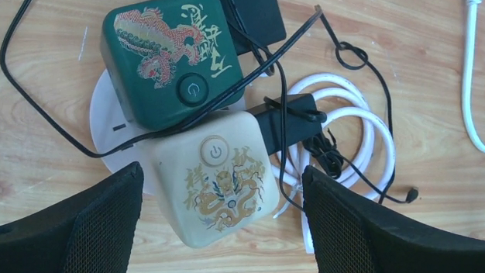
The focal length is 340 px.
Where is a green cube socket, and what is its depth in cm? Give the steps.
Position in the image: (169, 54)
Endpoints: (152, 0), (188, 115)
Apparent size = √((188 − 152)² + (115 − 0)²) = 121 px
Physical size ≈ 5.3 cm
Depth = focal length × physical size / apparent size = 340 × 5.3 / 121 = 14.9 cm
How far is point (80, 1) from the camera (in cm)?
21.4
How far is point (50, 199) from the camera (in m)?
0.215
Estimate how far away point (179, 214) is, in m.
0.156
